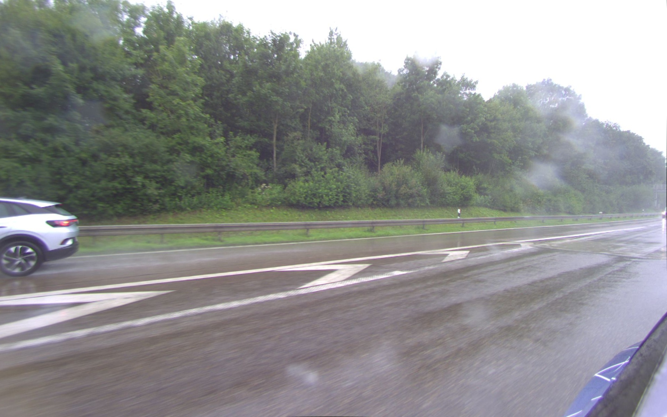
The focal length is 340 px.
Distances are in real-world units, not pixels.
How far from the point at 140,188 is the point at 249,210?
5.43 m

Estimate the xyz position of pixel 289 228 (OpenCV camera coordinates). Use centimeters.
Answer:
(-171, 99, 1493)

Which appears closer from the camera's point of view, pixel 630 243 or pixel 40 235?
pixel 40 235

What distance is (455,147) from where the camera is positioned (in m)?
39.2

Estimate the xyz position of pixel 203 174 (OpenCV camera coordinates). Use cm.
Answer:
(-664, -152, 1822)

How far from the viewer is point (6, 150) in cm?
1294

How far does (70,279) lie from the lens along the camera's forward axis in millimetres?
7409

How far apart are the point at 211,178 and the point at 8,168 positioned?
27.3ft

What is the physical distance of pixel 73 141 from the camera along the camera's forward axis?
1456cm

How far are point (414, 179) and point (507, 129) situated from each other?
21.5 meters

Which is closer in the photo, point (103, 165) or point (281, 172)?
point (103, 165)

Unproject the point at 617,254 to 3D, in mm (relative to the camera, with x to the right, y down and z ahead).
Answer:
(8992, 1486, 10764)

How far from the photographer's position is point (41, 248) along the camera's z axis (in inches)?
284

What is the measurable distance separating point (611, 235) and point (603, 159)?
62145mm

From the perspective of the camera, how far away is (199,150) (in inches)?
742

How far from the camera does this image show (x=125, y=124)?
19.5 m

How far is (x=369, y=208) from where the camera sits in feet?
78.4

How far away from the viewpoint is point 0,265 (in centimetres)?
692

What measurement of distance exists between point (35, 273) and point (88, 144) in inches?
381

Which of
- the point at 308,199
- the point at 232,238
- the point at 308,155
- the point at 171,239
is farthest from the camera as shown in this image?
the point at 308,155

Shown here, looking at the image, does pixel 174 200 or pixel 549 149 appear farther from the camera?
pixel 549 149

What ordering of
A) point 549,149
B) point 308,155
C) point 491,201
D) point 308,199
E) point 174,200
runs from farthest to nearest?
point 549,149 → point 491,201 → point 308,155 → point 308,199 → point 174,200

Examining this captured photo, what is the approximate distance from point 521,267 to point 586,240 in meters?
9.79
